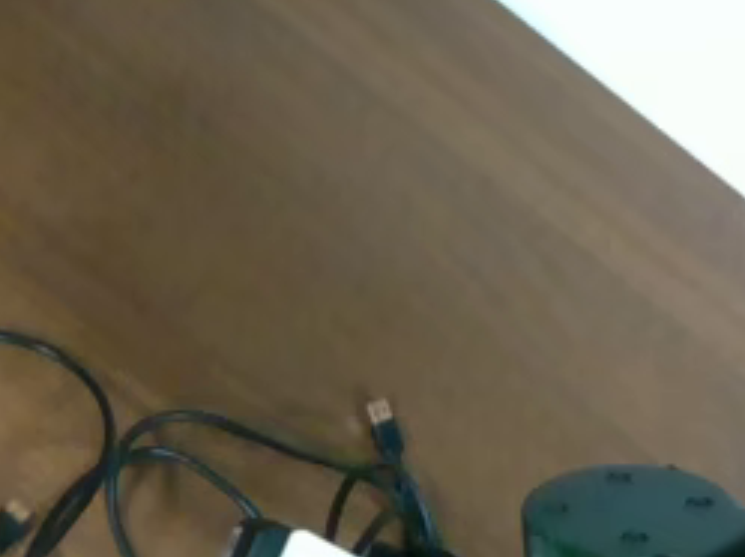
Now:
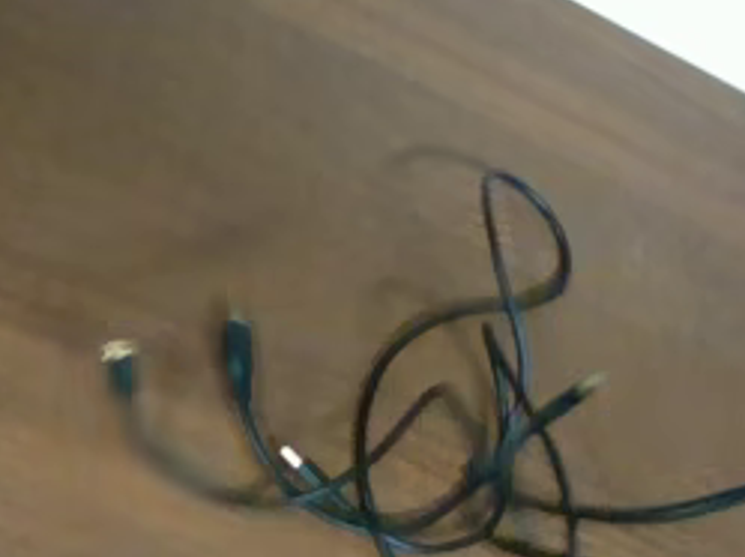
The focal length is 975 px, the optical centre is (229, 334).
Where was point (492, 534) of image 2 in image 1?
out of view
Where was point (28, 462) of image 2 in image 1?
[146, 530]
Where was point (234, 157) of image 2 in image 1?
[401, 284]
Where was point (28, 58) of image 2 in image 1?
[231, 150]
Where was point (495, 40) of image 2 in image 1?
[673, 227]
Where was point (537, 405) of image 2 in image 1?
out of view
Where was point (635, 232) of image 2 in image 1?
out of view
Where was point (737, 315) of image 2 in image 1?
out of view
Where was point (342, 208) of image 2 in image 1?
[494, 356]
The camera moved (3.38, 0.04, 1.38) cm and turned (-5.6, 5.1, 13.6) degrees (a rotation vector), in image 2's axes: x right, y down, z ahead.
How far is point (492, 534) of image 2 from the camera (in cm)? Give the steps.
In image 1: out of view, so can't triangulate
Depth ≈ 56.7 cm
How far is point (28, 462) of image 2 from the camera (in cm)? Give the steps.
In image 1: (146, 530)
Lens distortion: small
Without the rotation = (146, 530) rotated by (5.6, -5.1, -13.6) degrees = (98, 459)
Shift in x = 98 − 28 = 70 px
Pixels from centre = 98 − 229 = -131 px
Depth = (focal length × move right − pixels from centre × move ahead) ÷ shift = (975 × 3.38 − (-131) × 1.38) ÷ 70 = (3295.5 − (-180.78)) ÷ 70 = 3476.28 ÷ 70 = 49.7 cm
